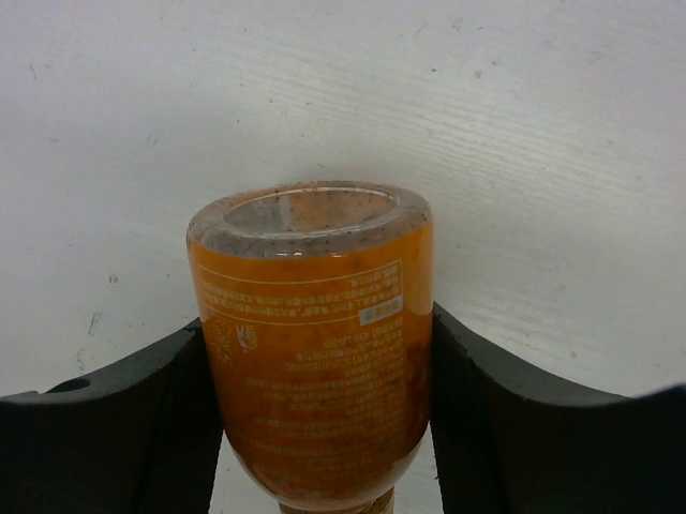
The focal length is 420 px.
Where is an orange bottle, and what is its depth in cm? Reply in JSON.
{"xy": [316, 364], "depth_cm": 9.4}
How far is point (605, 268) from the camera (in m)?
0.160
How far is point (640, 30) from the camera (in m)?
0.145
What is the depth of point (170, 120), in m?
0.162
